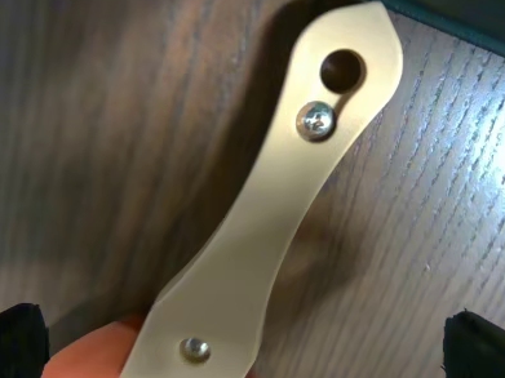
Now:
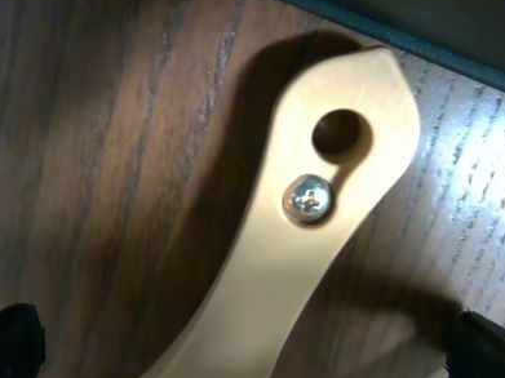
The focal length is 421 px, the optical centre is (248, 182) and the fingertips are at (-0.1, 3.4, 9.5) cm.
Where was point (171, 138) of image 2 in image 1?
[209, 76]
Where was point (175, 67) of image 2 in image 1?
[214, 18]
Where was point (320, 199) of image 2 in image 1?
[325, 121]
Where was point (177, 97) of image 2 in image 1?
[215, 43]
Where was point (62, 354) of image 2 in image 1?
[111, 257]
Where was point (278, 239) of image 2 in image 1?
[291, 151]
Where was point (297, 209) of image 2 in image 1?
[307, 128]
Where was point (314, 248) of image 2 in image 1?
[319, 159]
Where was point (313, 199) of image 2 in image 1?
[319, 121]
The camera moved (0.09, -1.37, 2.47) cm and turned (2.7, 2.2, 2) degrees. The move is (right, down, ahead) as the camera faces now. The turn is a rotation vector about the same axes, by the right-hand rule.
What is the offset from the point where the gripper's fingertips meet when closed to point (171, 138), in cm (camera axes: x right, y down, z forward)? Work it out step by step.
Same point in image 1: (209, 76)
Lens distortion: small
Corrected for the turn = (209, 76) rotated by (-2.7, -2.2, -2) degrees = (190, 98)
Shift in y = 98 − 138 = -40 px
Pixels from centre = 98 − 182 = -84 px
Depth = (focal length × move down − pixels from centre × move ahead) ÷ shift = (421 × (-1.37) − (-84) × 2.47) ÷ (-40) = (-576.77 − (-207.48)) ÷ (-40) = -369.29 ÷ (-40) = 9.2 cm
Right of the camera = (x − centre x) × depth ÷ focal length = (171 − 248) × 9.2 ÷ 421 = -1.7 cm
Down from the camera = (y − centre y) × depth ÷ focal length = (138 − 182) × 9.2 ÷ 421 = -1.0 cm
From the fingertips = (right, down, depth) − fingertips = (-1.7, -1.0, 9.2) − (-0.1, 3.4, 9.5) = (-1.6, -4.4, -0.3) cm
Between the fingers? no
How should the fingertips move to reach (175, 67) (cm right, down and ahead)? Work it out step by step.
Same point in image 1: (214, 18)
Lens distortion: small
Corrected for the turn = (214, 18) rotated by (-2.7, -2.2, -2) degrees = (193, 41)
Shift in y = 41 − 67 = -26 px
Pixels from centre = 41 − 182 = -141 px
Depth = (focal length × move down − pixels from centre × move ahead) ÷ shift = (421 × (-1.37) − (-141) × 2.47) ÷ (-26) = (-576.77 − (-348.27)) ÷ (-26) = -228.5 ÷ (-26) = 8.8 cm
Right of the camera = (x − centre x) × depth ÷ focal length = (175 − 248) × 8.8 ÷ 421 = -1.5 cm
Down from the camera = (y − centre y) × depth ÷ focal length = (67 − 182) × 8.8 ÷ 421 = -2.4 cm
From the fingertips = (right, down, depth) − fingertips = (-1.5, -2.4, 8.8) − (-0.1, 3.4, 9.5) = (-1.4, -5.8, -0.7) cm
Between the fingers? no
